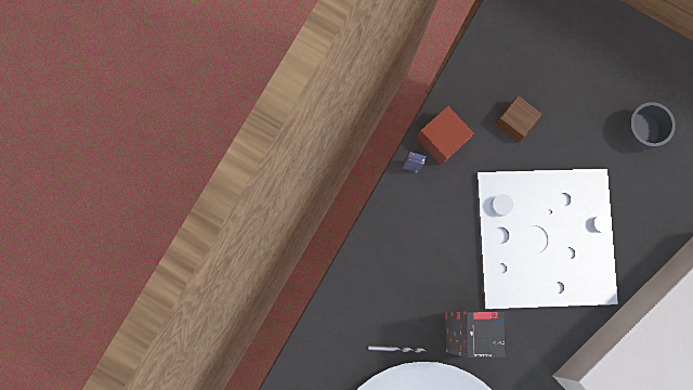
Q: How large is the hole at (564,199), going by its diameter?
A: 1.6 cm.
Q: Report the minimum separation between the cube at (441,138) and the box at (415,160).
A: 1.9 cm.
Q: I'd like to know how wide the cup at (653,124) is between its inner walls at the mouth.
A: 4.5 cm.
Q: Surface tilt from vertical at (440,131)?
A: 90 degrees.
